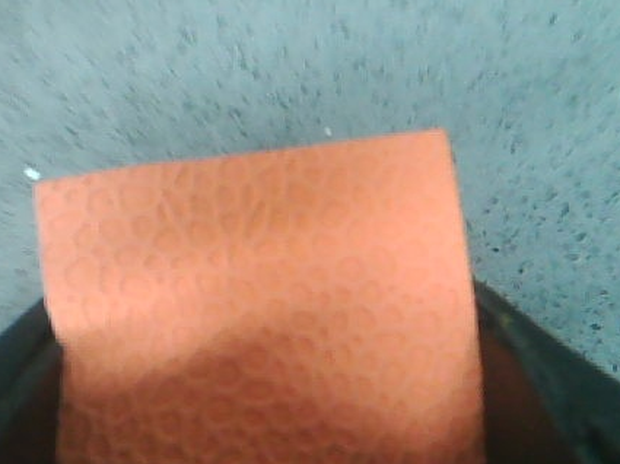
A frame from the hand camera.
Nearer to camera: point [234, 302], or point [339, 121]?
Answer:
Point [234, 302].
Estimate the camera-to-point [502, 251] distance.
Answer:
Roughly 224 millimetres.
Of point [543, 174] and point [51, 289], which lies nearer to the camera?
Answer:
Point [51, 289].
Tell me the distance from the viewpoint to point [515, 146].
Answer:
Roughly 230 millimetres.
